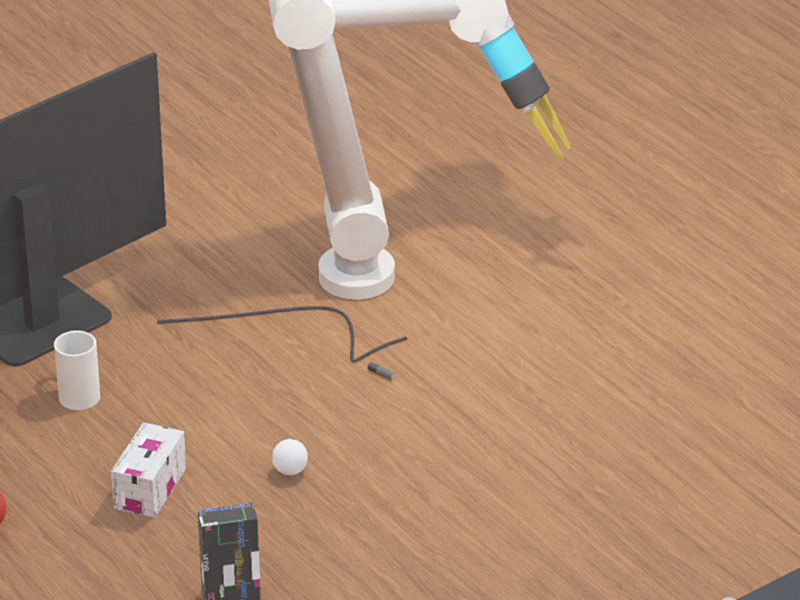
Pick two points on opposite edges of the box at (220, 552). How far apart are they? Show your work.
Physical size ≈ 8.8 cm
Endpoints: (200, 554), (258, 551)
Size in pixels = √((258 - 200)² + (554 - 551)²) = 58 px
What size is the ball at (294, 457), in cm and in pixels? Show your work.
Physical size ≈ 5.6 cm
Endpoints: (272, 457), (307, 457)
Size in pixels = 307 - 272 = 35 px
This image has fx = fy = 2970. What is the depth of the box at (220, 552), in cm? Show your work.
Distance from the camera = focal length × physical size / size in pixels = 2970 × 8.8 / 58 = 450.6 cm
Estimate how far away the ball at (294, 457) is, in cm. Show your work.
Distance from the camera = focal length × physical size / size in pixels = 2970 × 5.6 / 35 = 475.2 cm
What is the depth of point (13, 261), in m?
4.989
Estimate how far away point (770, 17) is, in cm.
592.7
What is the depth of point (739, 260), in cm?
524.6
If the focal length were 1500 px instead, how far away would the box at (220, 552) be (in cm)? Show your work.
Distance from the camera = focal length × physical size / size in pixels = 1500 × 8.8 / 58 = 227.6 cm
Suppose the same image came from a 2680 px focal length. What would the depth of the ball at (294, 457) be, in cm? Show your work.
Distance from the camera = focal length × physical size / size in pixels = 2680 × 5.6 / 35 = 428.8 cm
